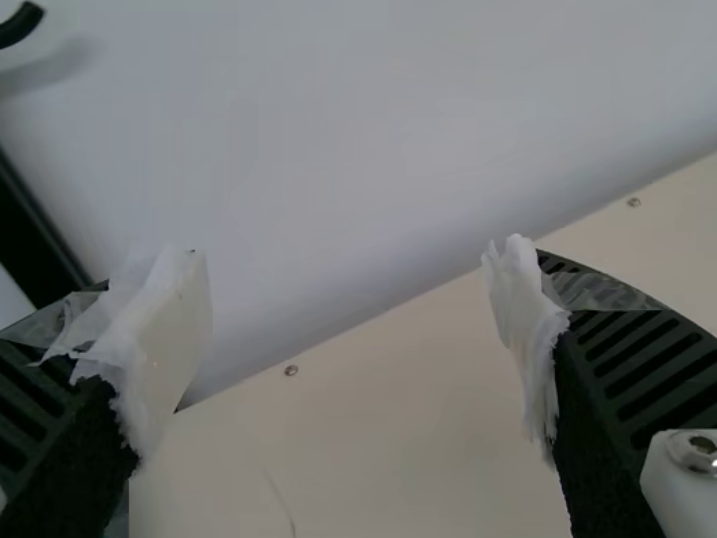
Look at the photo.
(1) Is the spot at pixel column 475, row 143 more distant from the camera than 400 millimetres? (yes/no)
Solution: Yes
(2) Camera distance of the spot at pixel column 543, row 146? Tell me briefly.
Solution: Close to 592 millimetres.
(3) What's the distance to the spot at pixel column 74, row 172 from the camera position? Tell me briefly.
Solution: Estimated at 466 millimetres.
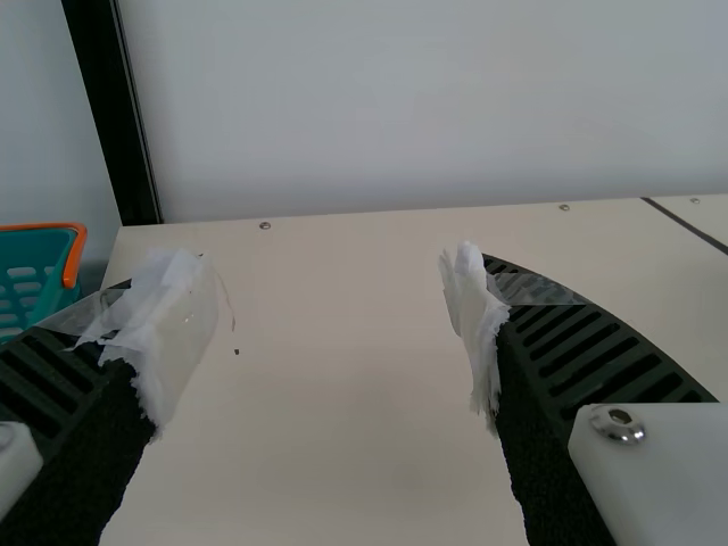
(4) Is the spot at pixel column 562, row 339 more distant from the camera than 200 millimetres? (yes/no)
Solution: No
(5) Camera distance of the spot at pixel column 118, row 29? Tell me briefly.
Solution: Close to 433 millimetres.
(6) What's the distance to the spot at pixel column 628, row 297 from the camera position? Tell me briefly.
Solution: Estimated at 508 millimetres.
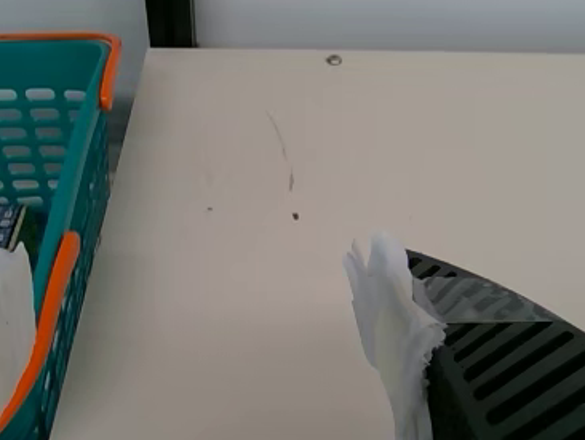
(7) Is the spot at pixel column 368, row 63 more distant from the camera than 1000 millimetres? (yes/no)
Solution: No
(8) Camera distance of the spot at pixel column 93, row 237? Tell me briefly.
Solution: Close to 391 millimetres.
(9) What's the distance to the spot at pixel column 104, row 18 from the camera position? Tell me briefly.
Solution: Estimated at 610 millimetres.
